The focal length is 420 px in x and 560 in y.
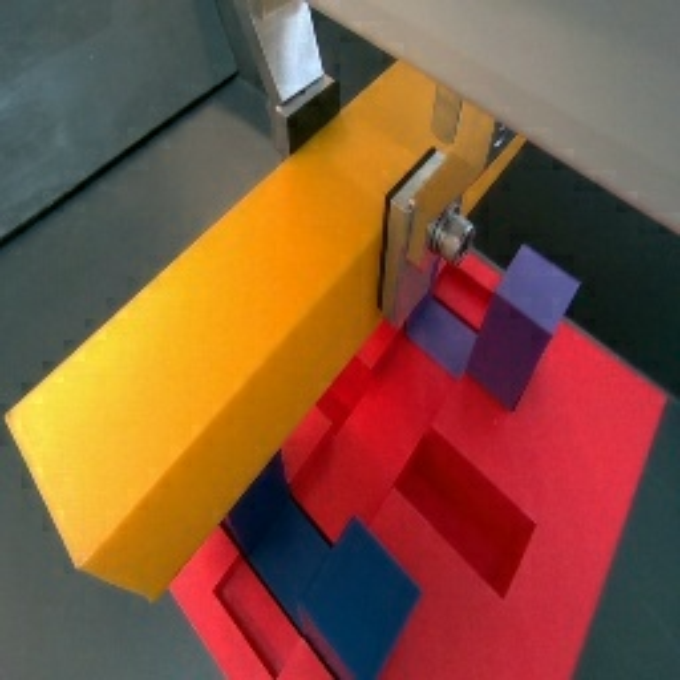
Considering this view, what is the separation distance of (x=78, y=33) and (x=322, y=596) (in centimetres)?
44.0

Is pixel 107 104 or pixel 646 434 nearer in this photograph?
pixel 646 434

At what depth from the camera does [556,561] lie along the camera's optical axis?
19.3 centimetres

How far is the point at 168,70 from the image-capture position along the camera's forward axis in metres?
0.427

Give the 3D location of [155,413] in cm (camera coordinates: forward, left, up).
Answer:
(9.0, 3.9, -1.2)

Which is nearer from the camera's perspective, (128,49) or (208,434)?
(208,434)

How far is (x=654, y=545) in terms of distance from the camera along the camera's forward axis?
0.813 ft

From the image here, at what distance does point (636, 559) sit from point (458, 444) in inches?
5.14

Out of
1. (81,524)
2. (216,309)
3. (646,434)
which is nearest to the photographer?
(81,524)

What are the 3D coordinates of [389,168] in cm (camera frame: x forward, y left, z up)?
(12.4, -1.7, 3.9)

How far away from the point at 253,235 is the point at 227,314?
0.021 m

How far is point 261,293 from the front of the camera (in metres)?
0.104

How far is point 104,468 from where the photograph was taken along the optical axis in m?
0.084

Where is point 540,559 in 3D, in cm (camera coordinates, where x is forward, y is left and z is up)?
(19.3, -9.8, -7.7)

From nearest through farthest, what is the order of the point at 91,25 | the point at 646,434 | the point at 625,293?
1. the point at 646,434
2. the point at 625,293
3. the point at 91,25

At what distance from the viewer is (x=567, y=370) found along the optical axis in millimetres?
238

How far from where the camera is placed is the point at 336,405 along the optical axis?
27.2cm

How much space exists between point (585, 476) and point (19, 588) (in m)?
0.317

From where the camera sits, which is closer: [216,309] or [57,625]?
[216,309]

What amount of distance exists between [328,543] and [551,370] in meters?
0.146

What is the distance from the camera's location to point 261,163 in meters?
0.402

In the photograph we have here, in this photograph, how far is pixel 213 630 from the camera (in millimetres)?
181

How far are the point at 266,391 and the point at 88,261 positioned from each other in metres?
0.316
